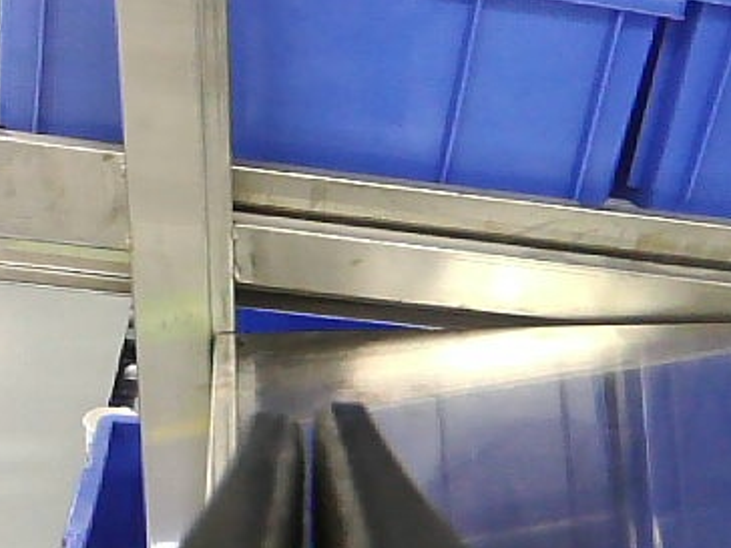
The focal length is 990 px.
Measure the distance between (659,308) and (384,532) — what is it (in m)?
0.63

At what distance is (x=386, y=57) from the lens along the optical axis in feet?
2.23

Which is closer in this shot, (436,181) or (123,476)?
(436,181)

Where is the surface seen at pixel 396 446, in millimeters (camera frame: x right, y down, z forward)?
(15, 86, 504)

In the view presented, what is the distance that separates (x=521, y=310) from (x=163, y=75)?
0.28 metres

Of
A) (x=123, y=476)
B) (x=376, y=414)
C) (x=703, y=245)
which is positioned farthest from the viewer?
(x=123, y=476)

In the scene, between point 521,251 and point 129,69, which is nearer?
point 129,69

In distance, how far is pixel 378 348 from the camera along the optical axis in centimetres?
61.7

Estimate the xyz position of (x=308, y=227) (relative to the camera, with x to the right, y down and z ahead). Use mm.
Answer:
(-37, -30, 641)

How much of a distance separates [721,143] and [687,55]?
0.235 feet

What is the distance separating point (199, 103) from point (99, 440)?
0.58 m

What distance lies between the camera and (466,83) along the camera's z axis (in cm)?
69.5

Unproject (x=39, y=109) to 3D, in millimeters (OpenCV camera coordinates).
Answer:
(-221, -111, 657)

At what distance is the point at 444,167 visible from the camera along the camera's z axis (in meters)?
0.71

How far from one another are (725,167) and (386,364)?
1.049ft

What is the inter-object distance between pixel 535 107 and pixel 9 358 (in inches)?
76.15

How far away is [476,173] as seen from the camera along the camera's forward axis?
722 millimetres

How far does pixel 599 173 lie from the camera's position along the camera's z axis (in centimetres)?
73.2

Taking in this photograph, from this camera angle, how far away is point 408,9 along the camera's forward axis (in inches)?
26.39

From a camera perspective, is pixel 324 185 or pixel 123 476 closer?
pixel 324 185

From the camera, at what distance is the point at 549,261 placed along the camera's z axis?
670 millimetres

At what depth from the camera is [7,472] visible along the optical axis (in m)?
1.89

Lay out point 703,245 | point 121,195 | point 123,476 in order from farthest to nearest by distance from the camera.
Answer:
point 123,476, point 703,245, point 121,195
